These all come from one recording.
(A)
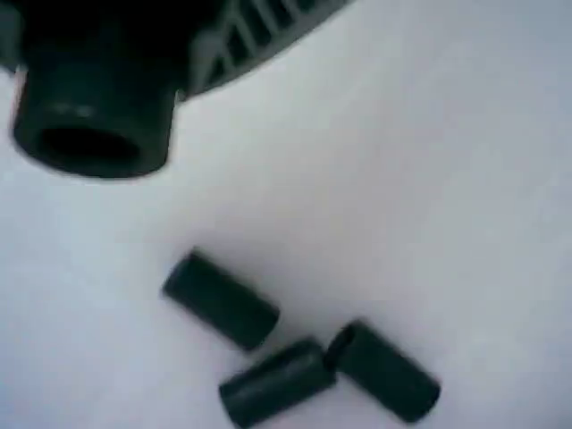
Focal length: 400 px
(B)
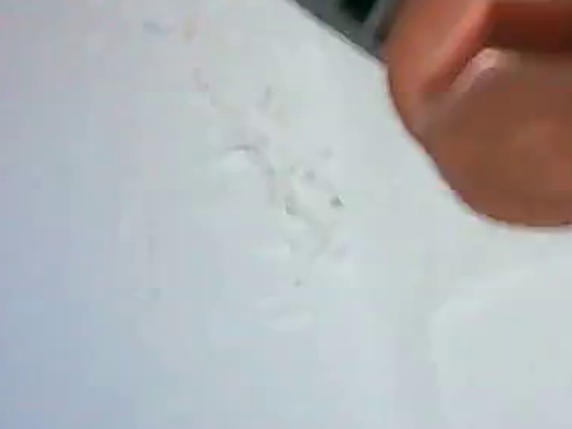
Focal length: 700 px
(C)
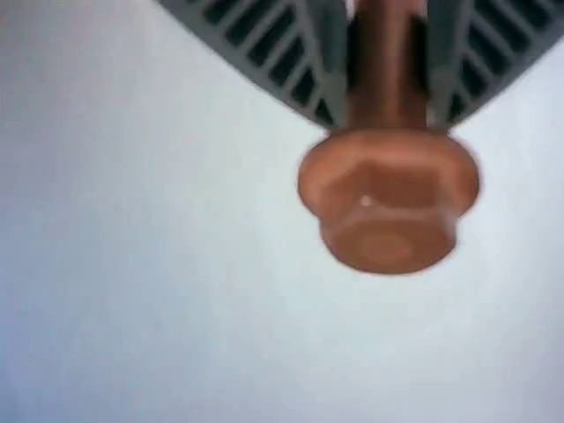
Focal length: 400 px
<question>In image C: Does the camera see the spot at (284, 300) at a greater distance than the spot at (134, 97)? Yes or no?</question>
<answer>Yes.</answer>
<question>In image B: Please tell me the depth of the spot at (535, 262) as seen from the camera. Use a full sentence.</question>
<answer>From where the picture was taken, the spot at (535, 262) is about 0.26 m away.</answer>
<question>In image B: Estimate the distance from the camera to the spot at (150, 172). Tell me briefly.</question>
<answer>The spot at (150, 172) sits 0.23 m from the camera.</answer>
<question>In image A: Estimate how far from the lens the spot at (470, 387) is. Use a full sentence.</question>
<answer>The estimated depth of the spot at (470, 387) from the camera is 0.27 m.</answer>
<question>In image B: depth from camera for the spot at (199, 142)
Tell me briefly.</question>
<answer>The spot at (199, 142) is at a depth of 0.24 m.</answer>
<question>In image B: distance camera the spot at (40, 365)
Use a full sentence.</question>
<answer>The distance from the camera to the spot at (40, 365) is 0.22 m.</answer>
